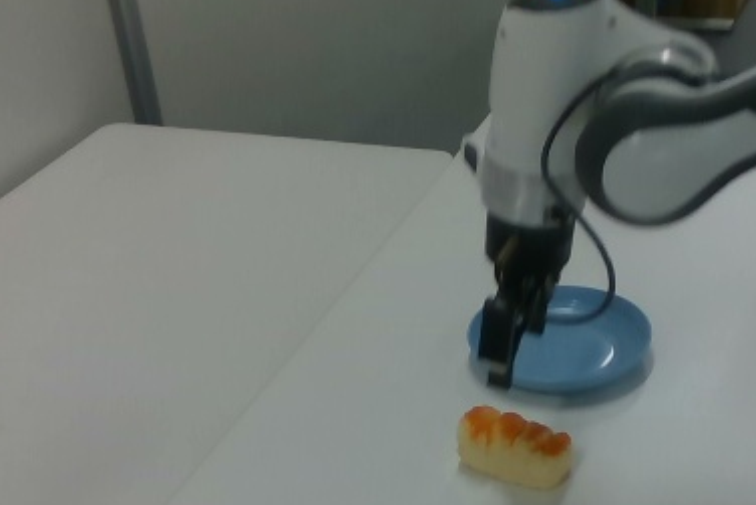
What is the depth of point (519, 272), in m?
1.02
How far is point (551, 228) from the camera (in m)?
1.00
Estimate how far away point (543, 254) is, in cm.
100.8
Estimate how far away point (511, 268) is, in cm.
102.0
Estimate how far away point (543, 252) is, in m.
1.01
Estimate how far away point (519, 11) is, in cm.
88.5
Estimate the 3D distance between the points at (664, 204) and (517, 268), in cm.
19.1
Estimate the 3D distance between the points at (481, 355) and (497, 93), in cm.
22.2
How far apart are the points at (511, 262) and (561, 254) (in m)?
0.04
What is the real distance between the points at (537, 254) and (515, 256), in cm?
1.8
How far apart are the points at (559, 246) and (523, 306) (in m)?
0.07
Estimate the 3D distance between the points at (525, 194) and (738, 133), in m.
0.19
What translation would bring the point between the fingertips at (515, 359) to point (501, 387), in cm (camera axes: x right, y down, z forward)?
-1.6, 2.8, -4.7
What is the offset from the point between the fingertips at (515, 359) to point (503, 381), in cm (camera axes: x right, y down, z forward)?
-1.4, 2.2, -5.1
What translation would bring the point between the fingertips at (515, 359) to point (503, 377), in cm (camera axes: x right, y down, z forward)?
-1.5, 1.9, -5.5
